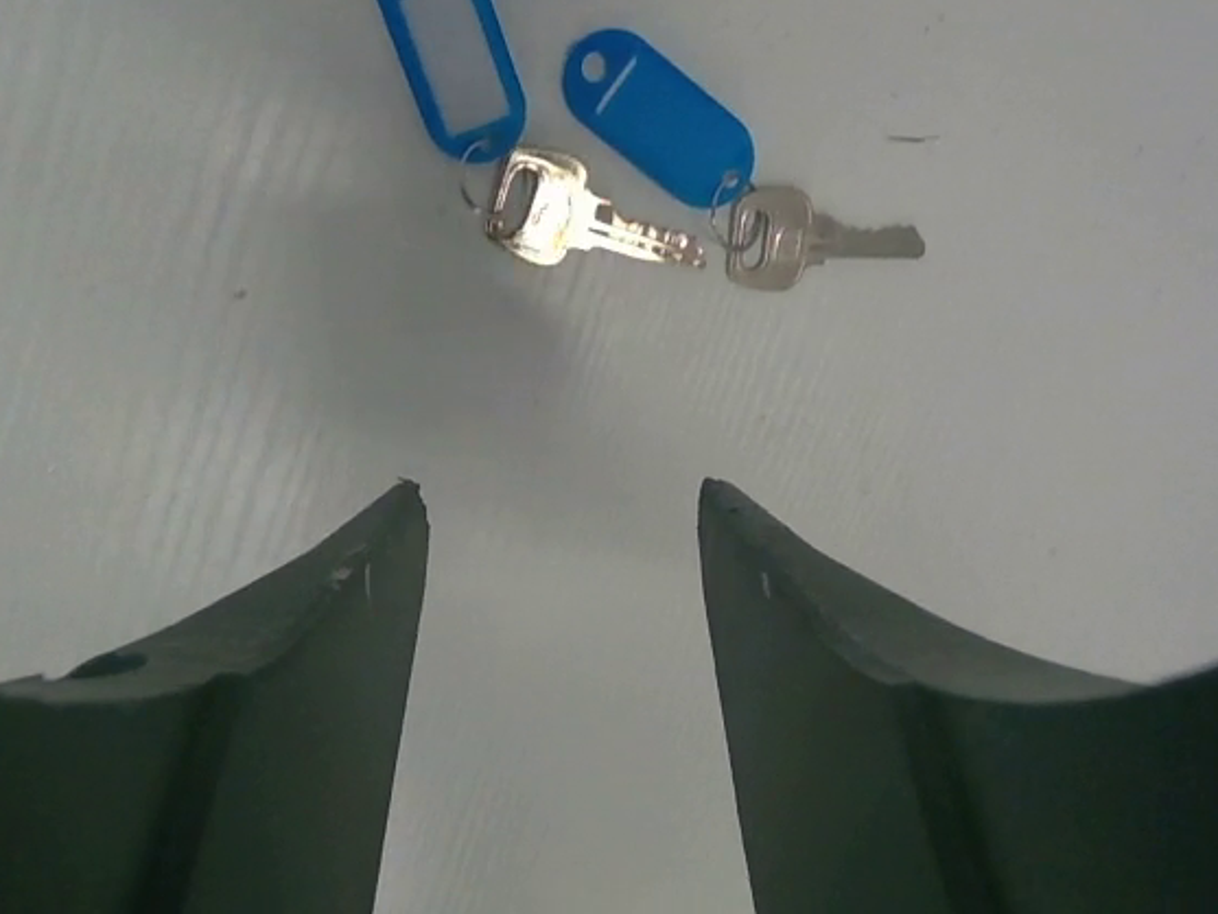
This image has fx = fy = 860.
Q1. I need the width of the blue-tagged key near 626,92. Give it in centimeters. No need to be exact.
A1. Maybe 2 cm.

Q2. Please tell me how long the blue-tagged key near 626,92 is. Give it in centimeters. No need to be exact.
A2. Best guess, 5 cm.

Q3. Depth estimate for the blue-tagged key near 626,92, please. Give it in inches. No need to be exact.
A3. It's 7 in away.

